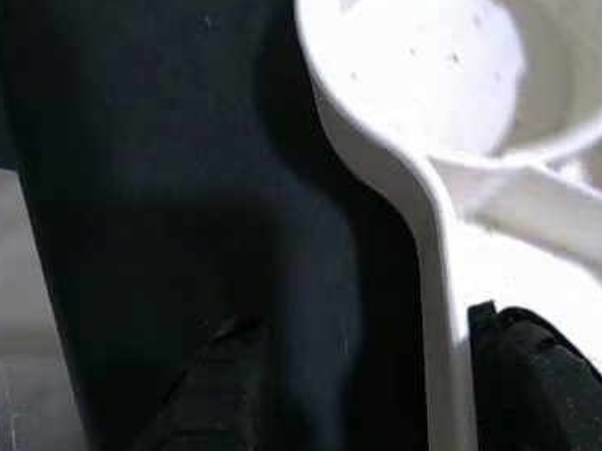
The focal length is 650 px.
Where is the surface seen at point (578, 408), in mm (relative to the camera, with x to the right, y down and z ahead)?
(30, 20, 68)

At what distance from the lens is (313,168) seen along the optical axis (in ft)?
0.430

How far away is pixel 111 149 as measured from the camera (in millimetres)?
133

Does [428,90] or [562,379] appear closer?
[562,379]

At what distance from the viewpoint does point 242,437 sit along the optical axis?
6.8 cm

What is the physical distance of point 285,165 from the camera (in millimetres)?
131

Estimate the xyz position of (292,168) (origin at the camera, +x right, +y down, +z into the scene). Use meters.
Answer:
(-0.002, -0.011, 0.131)

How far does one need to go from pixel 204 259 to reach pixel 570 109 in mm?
83

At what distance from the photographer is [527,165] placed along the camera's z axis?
0.375 ft

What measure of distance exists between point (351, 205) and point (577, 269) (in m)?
0.050

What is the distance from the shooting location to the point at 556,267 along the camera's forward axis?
13.4 cm

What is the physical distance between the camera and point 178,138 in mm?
132

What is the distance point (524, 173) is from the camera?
115 millimetres

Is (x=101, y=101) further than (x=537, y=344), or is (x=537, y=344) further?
(x=101, y=101)

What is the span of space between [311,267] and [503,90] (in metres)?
0.057

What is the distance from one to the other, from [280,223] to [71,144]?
4.3cm

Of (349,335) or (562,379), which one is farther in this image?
(349,335)

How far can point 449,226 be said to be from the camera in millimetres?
97

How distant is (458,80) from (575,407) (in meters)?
0.087

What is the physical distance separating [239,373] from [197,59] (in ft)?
0.252

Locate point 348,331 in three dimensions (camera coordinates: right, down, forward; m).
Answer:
(0.009, 0.021, 0.125)
